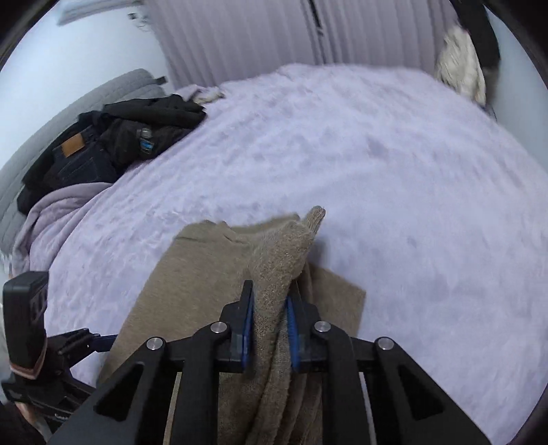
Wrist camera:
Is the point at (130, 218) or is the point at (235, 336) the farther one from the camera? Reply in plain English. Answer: The point at (130, 218) is the more distant one.
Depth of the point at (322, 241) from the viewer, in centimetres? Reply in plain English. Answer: Maybe 22.1 centimeters.
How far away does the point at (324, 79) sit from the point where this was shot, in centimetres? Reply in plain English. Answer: Maybe 67.3 centimeters.
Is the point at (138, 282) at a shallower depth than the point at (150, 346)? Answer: No
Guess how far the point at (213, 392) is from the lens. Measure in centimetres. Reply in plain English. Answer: Around 4.8 centimeters.
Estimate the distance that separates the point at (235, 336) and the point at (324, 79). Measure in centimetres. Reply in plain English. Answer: Around 93.4 centimeters, point to point.
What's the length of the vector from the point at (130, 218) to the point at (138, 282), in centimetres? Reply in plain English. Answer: Around 19.2 centimeters.
